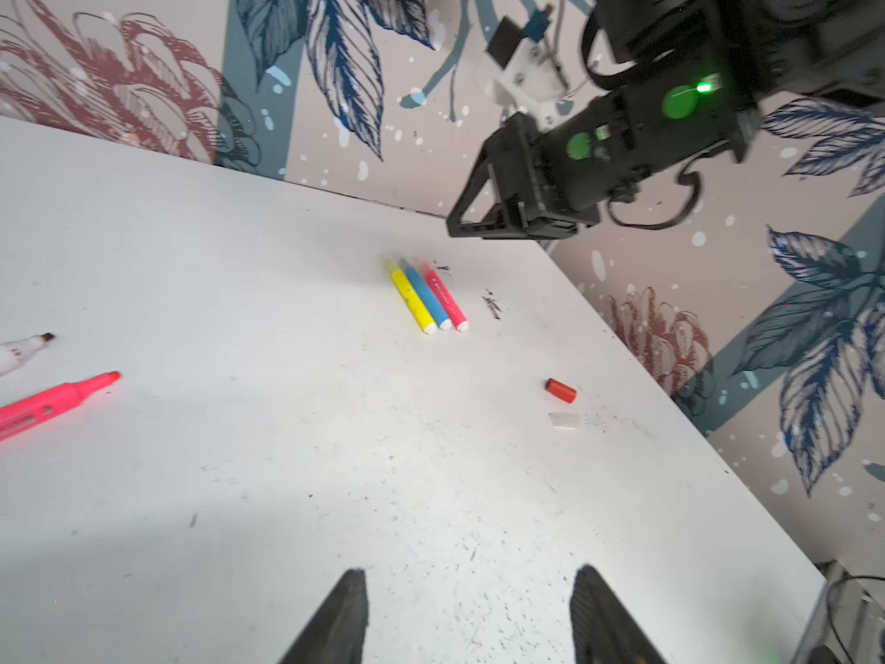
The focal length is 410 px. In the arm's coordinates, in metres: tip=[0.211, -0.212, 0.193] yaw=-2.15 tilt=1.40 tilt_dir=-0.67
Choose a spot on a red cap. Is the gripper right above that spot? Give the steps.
Red cap: at (555, 387)
Going straight down, the gripper lands: below the image
Gap right in the image ≈ 0.217 m
Gap up in the image ≈ 0.333 m
Image right, in the arm's axes = (cos(yaw), sin(yaw)) = (cos(-2.15), sin(-2.15)) = (-0.547, -0.837)
Image up, in the arm's axes = (-sin(yaw), cos(yaw)) = (0.837, -0.547)
Move = gap right · image right + gap up · image up = 0.217 · (-0.547, -0.837) + 0.333 · (0.837, -0.547) = (0.160, -0.364) m
Target = tip + move = (0.211, -0.212) + (0.160, -0.364) = (0.371, -0.576) m
Distance to move = √(0.160² + (-0.364)²) = 0.398 m
Lined up (within 0.02 m)? 0.398 ≥ 0.02, so no
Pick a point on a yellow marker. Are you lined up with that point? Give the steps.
Yellow marker: at (407, 292)
Going straight down, the gripper lands: below the image
Gap right in the image ≈ 0.010 m
Gap up in the image ≈ 0.387 m
Image right, in the arm's axes = (cos(yaw), sin(yaw)) = (cos(-2.15), sin(-2.15)) = (-0.547, -0.837)
Image up, in the arm's axes = (-sin(yaw), cos(yaw)) = (0.837, -0.547)
Move = gap right · image right + gap up · image up = 0.010 · (-0.547, -0.837) + 0.387 · (0.837, -0.547) = (0.318, -0.220) m
Target = tip + move = (0.211, -0.212) + (0.318, -0.220) = (0.529, -0.432) m
Distance to move = √(0.318² + (-0.220)²) = 0.387 m
Lined up (within 0.02 m)? 0.387 ≥ 0.02, so no
